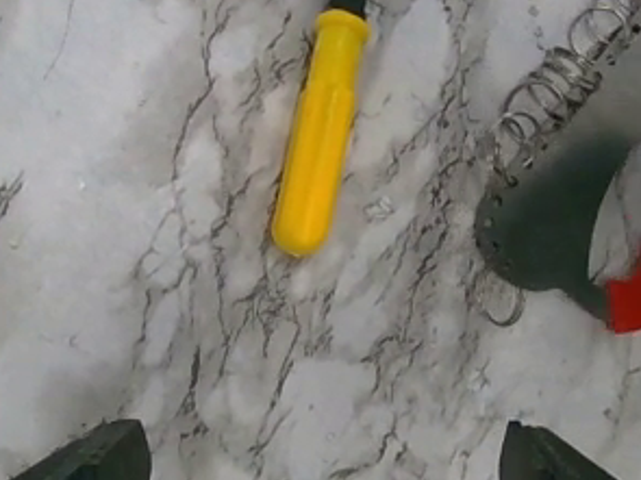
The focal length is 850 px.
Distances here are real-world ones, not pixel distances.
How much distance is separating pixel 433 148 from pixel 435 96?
0.020m

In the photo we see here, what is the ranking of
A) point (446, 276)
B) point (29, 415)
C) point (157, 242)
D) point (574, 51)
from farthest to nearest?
point (574, 51) > point (446, 276) > point (157, 242) > point (29, 415)

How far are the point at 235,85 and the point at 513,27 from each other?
114 mm

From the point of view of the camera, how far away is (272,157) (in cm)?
28.9

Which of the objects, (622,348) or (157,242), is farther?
(622,348)

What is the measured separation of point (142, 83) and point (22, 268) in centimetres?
7.0

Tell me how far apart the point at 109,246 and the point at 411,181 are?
4.18 inches

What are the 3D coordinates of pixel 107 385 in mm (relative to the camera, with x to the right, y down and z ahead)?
(-64, 44, 256)

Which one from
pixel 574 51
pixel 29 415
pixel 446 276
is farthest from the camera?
pixel 574 51

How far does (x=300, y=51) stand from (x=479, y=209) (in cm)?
8.4

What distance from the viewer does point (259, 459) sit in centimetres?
26.5

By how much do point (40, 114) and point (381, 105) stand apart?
0.373 feet

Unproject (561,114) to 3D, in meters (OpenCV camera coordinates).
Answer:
(0.093, -0.048, 0.330)

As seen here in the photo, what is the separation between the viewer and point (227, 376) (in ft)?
0.879

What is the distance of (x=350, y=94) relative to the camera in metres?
0.287

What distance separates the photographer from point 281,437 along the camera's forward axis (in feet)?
0.881

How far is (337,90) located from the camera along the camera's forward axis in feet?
0.933

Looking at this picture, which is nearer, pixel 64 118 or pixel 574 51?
pixel 64 118

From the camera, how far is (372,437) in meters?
0.278

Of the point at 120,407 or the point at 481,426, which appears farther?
the point at 481,426

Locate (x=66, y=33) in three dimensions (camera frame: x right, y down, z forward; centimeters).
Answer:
(-7.9, -6.4, 27.8)

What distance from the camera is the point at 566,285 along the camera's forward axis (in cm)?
31.4

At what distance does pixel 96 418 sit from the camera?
0.253 metres
